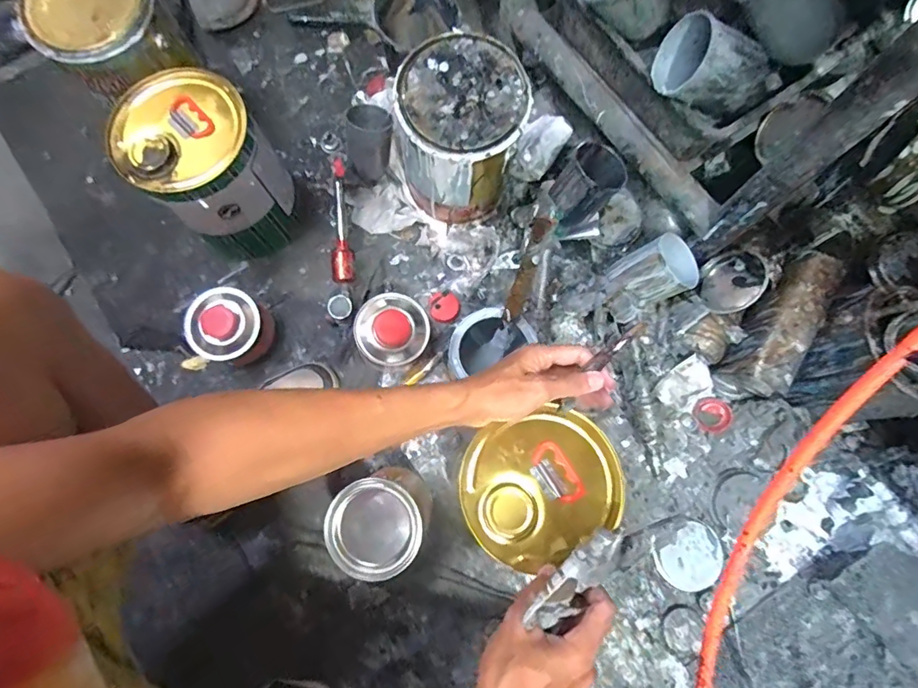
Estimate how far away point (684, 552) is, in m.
0.654
